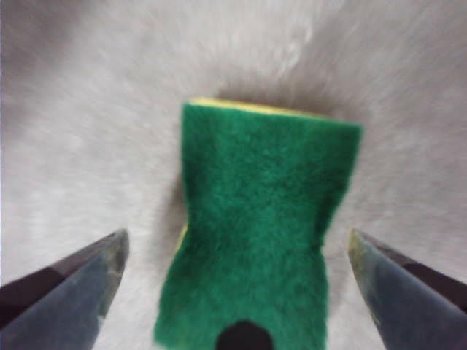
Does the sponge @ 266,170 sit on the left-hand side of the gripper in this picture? No
